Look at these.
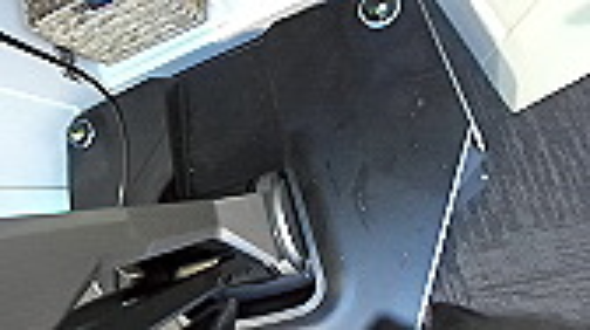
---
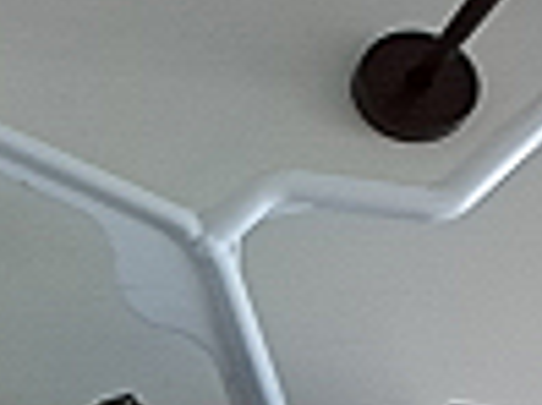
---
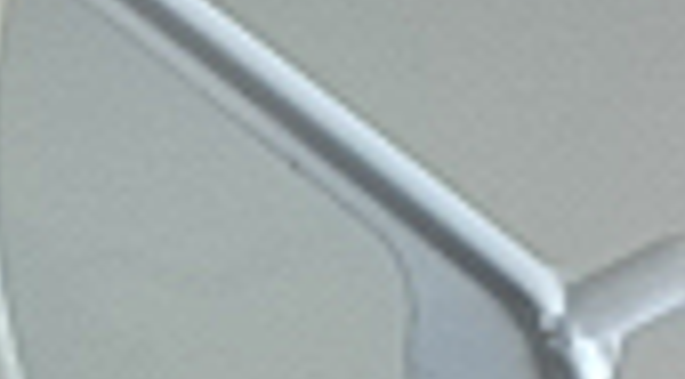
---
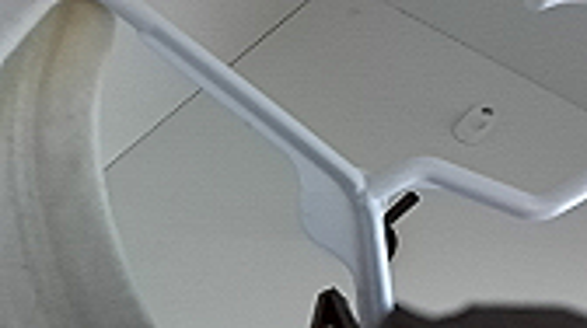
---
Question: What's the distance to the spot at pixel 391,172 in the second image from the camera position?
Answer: 0.173 m

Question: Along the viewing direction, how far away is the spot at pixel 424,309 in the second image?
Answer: 0.162 m

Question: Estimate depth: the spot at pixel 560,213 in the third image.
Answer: 0.253 m

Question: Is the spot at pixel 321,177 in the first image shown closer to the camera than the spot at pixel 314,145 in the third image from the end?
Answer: no

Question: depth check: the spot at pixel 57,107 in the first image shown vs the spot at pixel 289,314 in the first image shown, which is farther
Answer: the spot at pixel 57,107 in the first image shown

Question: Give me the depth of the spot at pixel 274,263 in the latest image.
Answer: 0.267 m

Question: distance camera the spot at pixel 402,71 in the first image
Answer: 0.399 m

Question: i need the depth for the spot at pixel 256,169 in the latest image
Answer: 0.298 m

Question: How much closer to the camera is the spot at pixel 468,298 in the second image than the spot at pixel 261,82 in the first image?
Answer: 0.324 m

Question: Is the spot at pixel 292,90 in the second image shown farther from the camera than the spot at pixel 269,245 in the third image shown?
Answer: no

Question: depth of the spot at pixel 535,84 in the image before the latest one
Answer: 0.268 m

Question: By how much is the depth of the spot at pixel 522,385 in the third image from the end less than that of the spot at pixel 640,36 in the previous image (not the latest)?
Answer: 0.105 m

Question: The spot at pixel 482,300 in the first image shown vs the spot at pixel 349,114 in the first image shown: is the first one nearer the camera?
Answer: no

